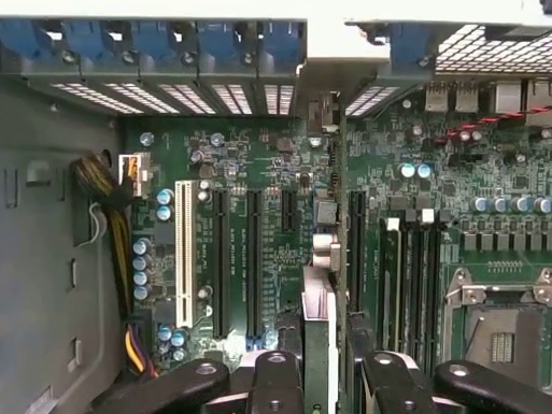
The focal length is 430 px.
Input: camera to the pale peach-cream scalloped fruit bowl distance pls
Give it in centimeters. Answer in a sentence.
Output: I can't spot any pale peach-cream scalloped fruit bowl.
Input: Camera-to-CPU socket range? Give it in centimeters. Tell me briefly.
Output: 26.1 centimetres.
